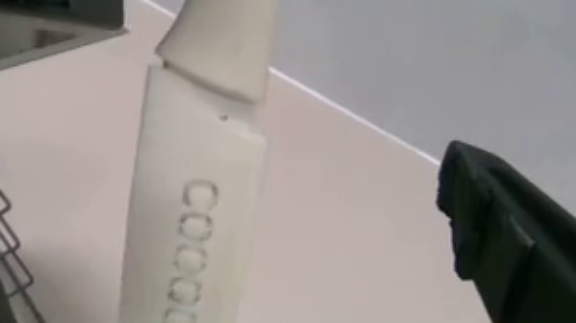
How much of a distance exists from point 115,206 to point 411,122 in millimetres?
341

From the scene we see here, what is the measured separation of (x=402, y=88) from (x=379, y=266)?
0.26m

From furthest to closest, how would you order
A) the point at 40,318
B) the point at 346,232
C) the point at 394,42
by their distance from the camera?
the point at 394,42
the point at 346,232
the point at 40,318

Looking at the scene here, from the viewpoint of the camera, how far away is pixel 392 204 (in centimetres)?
56.0

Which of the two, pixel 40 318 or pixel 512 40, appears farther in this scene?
pixel 512 40

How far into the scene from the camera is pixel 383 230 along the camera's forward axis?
53.3cm

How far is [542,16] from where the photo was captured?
0.57 m

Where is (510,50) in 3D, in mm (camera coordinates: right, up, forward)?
(192, 98, 602)

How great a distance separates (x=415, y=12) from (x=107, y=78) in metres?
0.33

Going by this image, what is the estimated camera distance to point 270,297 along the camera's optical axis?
466 millimetres

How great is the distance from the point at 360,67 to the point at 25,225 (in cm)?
40.8

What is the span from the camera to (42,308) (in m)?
0.43

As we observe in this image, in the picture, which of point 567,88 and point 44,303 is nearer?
point 44,303

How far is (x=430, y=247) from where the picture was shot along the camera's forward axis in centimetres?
52.5

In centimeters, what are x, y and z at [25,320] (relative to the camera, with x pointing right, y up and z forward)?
(-18.9, -11.5, 42.0)

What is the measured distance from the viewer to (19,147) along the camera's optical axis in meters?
0.57

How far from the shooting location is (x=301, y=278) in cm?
48.4

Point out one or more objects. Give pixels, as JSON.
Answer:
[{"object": "blade", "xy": [189, 306]}]
